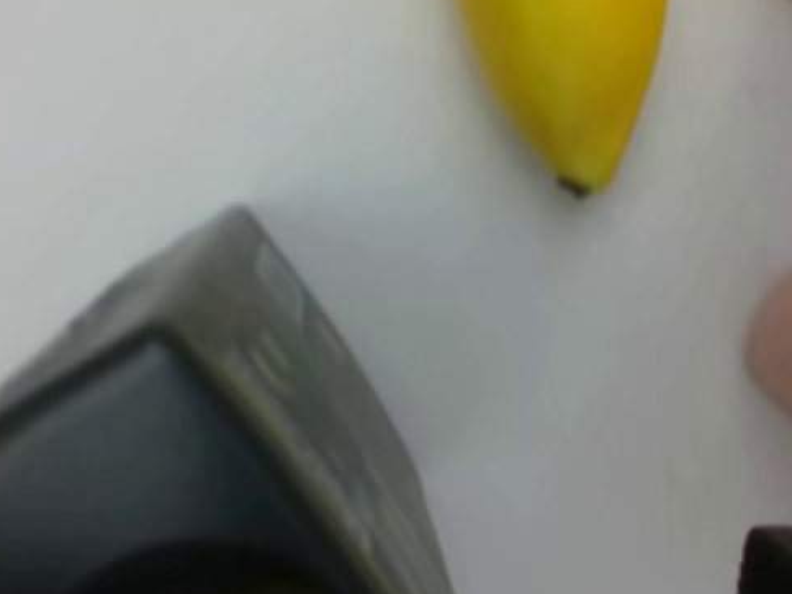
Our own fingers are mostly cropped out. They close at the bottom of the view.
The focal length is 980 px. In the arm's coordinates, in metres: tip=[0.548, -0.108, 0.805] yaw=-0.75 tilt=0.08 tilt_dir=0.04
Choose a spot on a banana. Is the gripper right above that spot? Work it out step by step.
Banana: at (563, 7)
Spot straight below the gripper: (322, 370)
Gap right in the image ≈ 0.035 m
Gap up in the image ≈ 0.065 m
Image right, in the arm's axes = (cos(yaw), sin(yaw)) = (cos(-0.75), sin(-0.75)) = (0.732, -0.682)
Image up, in the arm's axes = (-sin(yaw), cos(yaw)) = (0.682, 0.732)
Move = gap right × image right + gap up × image up = 0.035 × (0.732, -0.682) + 0.065 × (0.682, 0.732) = (0.070, 0.024) m
Goal = tip + move = (0.548, -0.108) + (0.070, 0.024) = (0.618, -0.084) m
Length of the move = √(0.070² + 0.024²) = 0.074 m
Lined up (within 0.02 m)? 0.074 ≥ 0.02, so no
